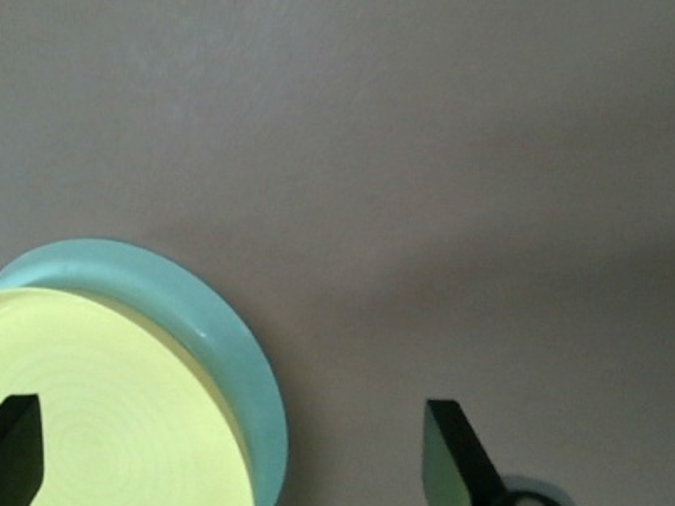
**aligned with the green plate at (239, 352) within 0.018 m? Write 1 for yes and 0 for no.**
0

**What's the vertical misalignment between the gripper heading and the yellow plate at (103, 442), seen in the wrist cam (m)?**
down: 0.080 m

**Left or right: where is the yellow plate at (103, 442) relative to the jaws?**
left

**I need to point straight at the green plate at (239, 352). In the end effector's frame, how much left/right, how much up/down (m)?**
left: 0.007 m, down: 0.029 m

